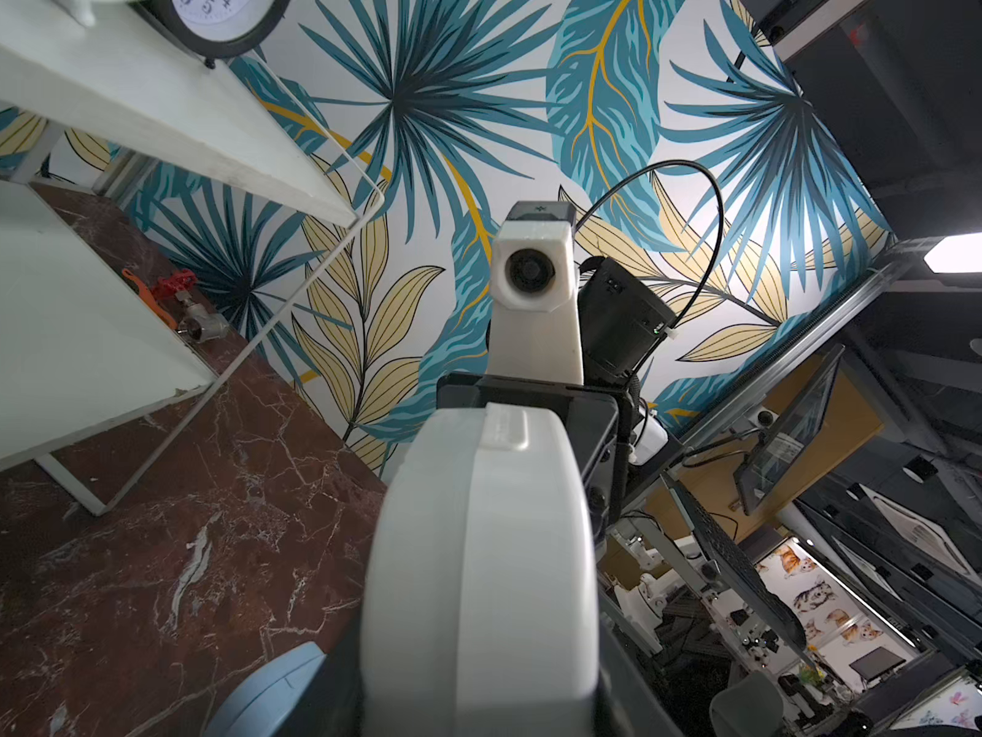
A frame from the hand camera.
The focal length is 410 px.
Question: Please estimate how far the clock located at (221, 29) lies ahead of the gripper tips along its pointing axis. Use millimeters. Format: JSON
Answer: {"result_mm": 218}

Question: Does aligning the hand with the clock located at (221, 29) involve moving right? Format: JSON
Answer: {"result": false}

